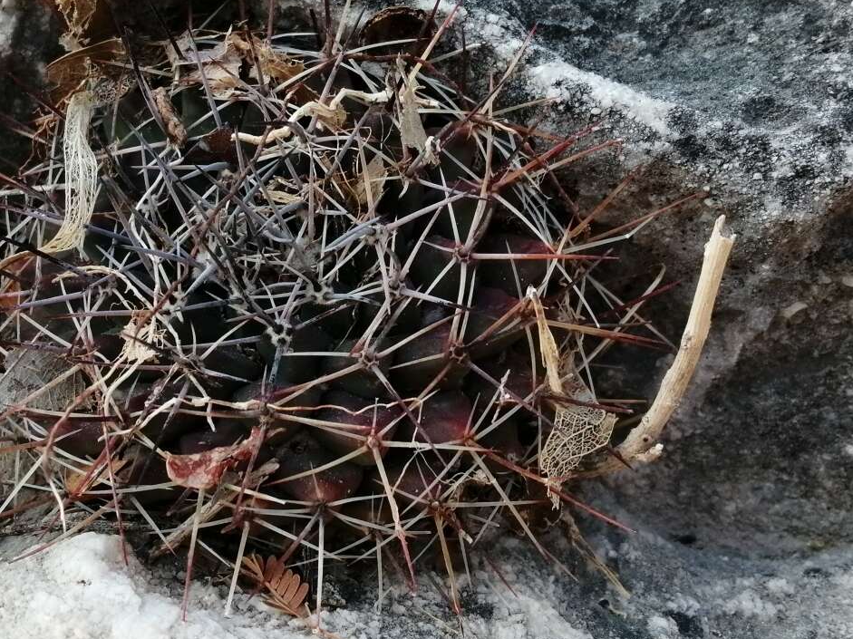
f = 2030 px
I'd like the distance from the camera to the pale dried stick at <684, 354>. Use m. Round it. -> 0.30 m.
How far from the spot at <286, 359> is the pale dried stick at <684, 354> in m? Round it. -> 0.06 m.
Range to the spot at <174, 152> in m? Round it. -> 0.30 m.
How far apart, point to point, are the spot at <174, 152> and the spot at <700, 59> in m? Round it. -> 0.09 m.
